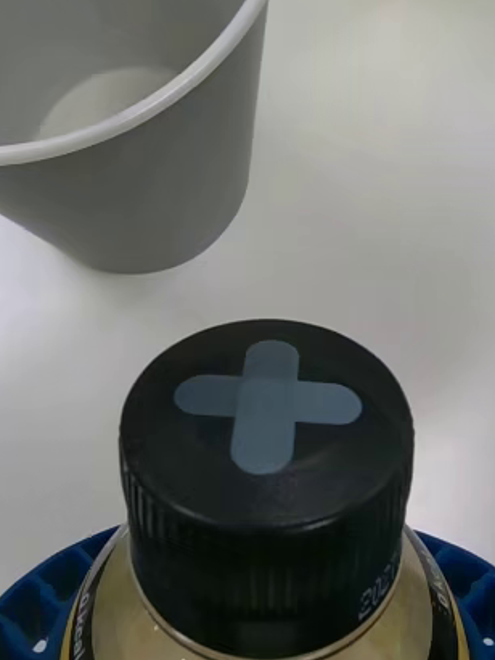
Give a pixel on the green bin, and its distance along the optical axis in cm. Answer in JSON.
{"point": null, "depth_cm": null}
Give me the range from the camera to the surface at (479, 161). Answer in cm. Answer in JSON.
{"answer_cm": 43.8}
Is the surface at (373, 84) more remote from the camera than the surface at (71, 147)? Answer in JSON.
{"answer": true}
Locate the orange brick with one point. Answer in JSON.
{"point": null}
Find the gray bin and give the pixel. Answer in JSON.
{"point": [111, 163]}
